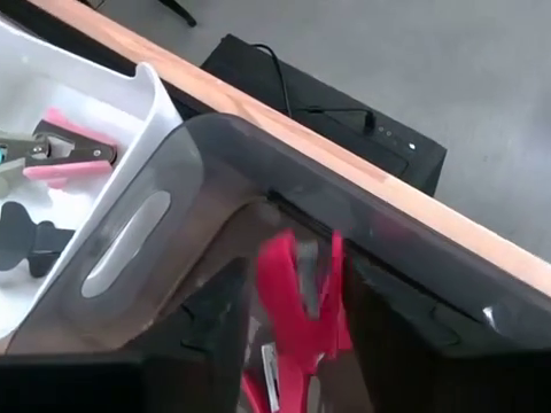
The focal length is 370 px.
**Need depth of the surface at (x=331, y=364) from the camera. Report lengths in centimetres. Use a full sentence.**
The range from the camera to the surface at (x=331, y=364) is 18.7 centimeters.

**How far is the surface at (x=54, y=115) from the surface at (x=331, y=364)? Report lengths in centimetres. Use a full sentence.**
The segment joining the surface at (x=54, y=115) and the surface at (x=331, y=364) has a length of 22.5 centimeters.

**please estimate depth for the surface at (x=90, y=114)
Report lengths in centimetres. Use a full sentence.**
The surface at (x=90, y=114) lies at roughly 25.7 centimeters from the camera.

